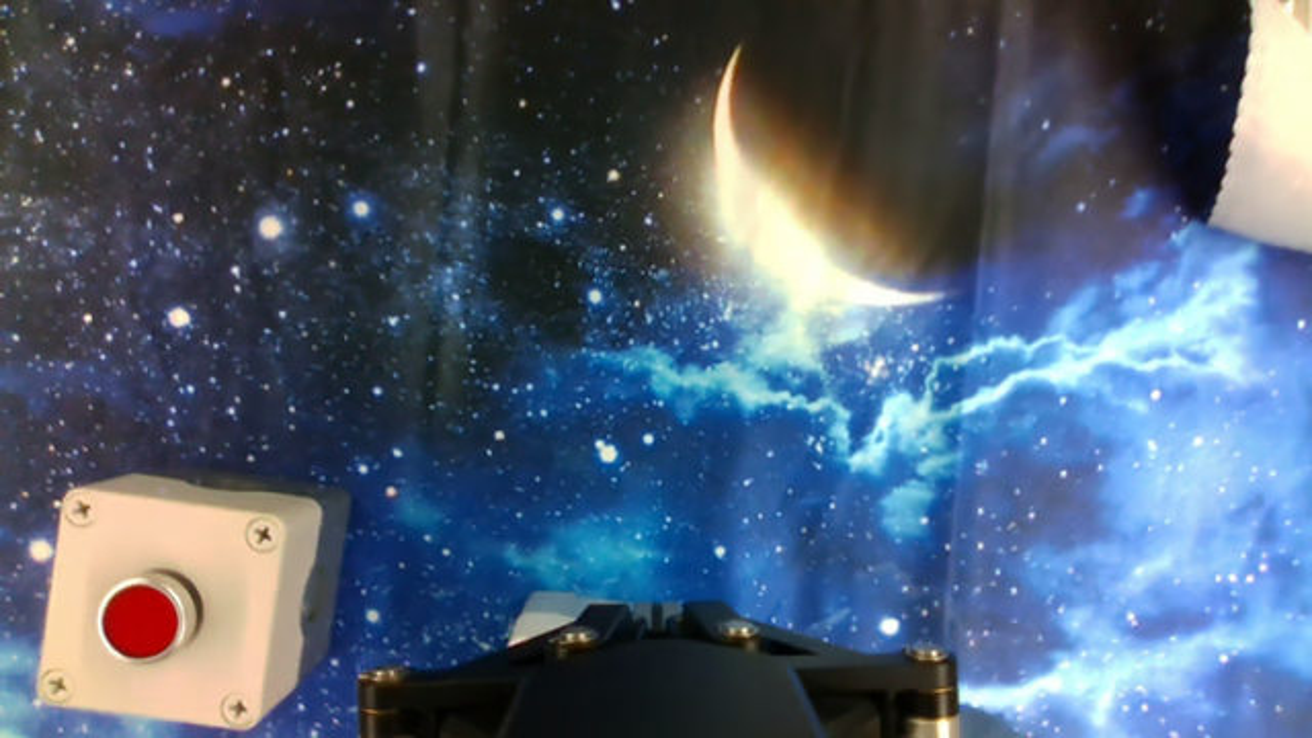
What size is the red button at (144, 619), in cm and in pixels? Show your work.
Actual size ≈ 2.5 cm
Edge pixels: (103, 634), (179, 608)
Size in pixels = sqrt((179 - 103)^2 + (634 - 608)^2) = 80 px
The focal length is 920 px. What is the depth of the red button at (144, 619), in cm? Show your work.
Distance = focal length * actual size / size in pixels = 920 * 2.5 / 80 = 28.8 cm
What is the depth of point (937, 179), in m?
0.407
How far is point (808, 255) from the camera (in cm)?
40.5
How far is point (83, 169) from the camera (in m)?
0.388
